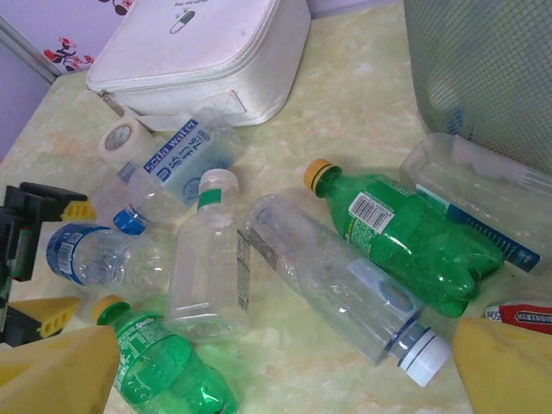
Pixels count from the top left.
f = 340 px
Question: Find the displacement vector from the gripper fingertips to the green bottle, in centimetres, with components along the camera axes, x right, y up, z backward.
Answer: (8.4, 1.9, -13.2)

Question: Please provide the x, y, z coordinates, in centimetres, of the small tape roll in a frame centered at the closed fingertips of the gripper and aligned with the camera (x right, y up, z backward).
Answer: (-20.9, 12.8, -34.7)

